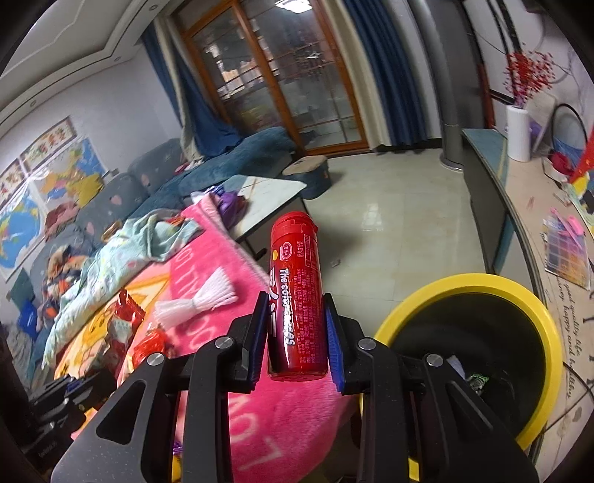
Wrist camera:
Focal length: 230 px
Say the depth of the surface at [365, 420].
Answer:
About 1.9 inches.
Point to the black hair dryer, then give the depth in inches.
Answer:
I'd need a view that shows the black hair dryer, and this one doesn't.
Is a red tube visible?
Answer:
Yes.
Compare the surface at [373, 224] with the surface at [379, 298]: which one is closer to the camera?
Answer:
The surface at [379, 298].
